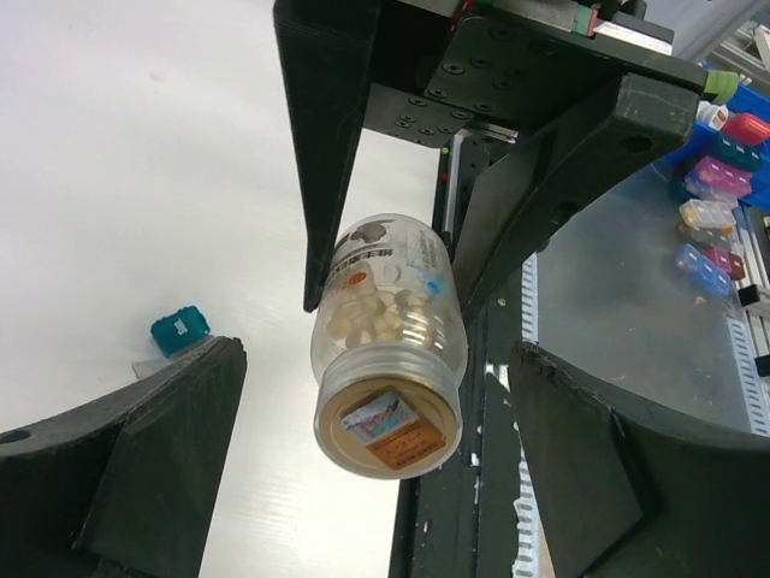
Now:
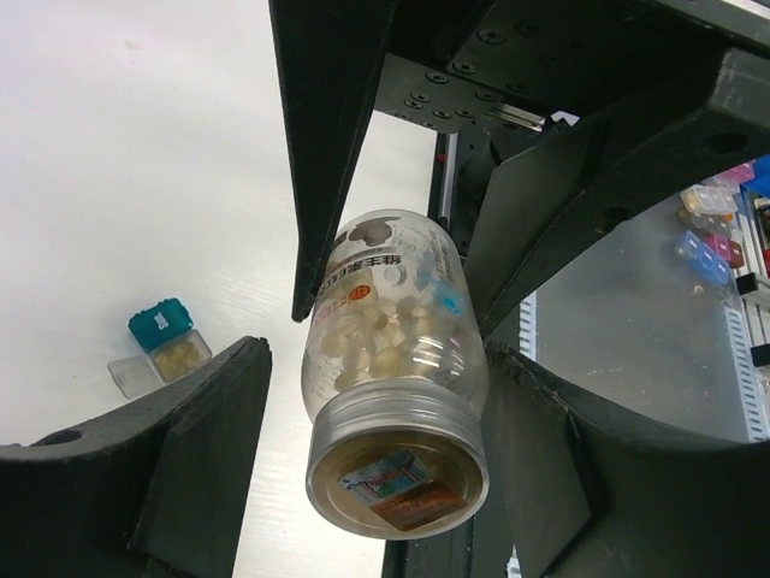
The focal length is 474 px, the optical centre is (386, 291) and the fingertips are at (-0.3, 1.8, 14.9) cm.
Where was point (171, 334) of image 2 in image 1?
[190, 339]
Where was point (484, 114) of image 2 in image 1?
[463, 130]
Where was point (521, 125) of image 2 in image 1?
[497, 139]
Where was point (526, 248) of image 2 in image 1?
[497, 239]
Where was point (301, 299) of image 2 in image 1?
[311, 290]
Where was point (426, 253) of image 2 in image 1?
[415, 248]
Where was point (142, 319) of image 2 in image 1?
[163, 325]
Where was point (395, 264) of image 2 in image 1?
[387, 256]
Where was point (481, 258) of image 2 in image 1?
[465, 252]
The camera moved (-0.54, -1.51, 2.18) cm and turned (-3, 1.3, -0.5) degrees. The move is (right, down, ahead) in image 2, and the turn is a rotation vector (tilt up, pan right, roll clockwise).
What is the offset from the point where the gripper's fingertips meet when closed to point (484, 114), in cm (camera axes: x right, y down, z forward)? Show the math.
In image 1: (463, 130)
Lens distortion: small
Without the rotation = (463, 130) rotated by (3, -1.3, 0.5) degrees = (455, 103)
Disparity in x = 455 - 484 = -29 px
Pixels from centre = 455 - 386 = 69 px
Depth = (focal length × move right - pixels from centre × move ahead) / disparity = (474 × (-0.54) - 69 × 2.18) / (-29) = (-255.96 - 150.42) / (-29) = -406.38 / (-29) = 14.0 cm
Right of the camera = (x - centre x) × depth / focal length = (484 - 386) × 14.0 / 474 = 2.9 cm
Down from the camera = (y - centre y) × depth / focal length = (114 - 291) × 14.0 / 474 = -5.2 cm
Offset = (right, down, depth) - fingertips = (2.9, -5.2, 14.0) - (-0.3, 1.8, 14.9) = (3.2, -7.0, -0.9) cm
Between the fingers? no
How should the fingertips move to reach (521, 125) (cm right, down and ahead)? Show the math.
In image 1: (497, 139)
Lens distortion: small
Without the rotation = (497, 139) rotated by (3, -1.3, 0.5) degrees = (489, 113)
Disparity in x = 489 - 521 = -32 px
Pixels from centre = 489 - 386 = 103 px
Depth = (focal length × move right - pixels from centre × move ahead) / disparity = (474 × (-0.54) - 103 × 2.18) / (-32) = (-255.96 - 224.54) / (-32) = -480.5 / (-32) = 15.0 cm
Right of the camera = (x - centre x) × depth / focal length = (521 - 386) × 15.0 / 474 = 4.3 cm
Down from the camera = (y - centre y) × depth / focal length = (125 - 291) × 15.0 / 474 = -5.3 cm
Offset = (right, down, depth) - fingertips = (4.3, -5.3, 15.0) - (-0.3, 1.8, 14.9) = (4.6, -7.1, 0.1) cm
Between the fingers? no
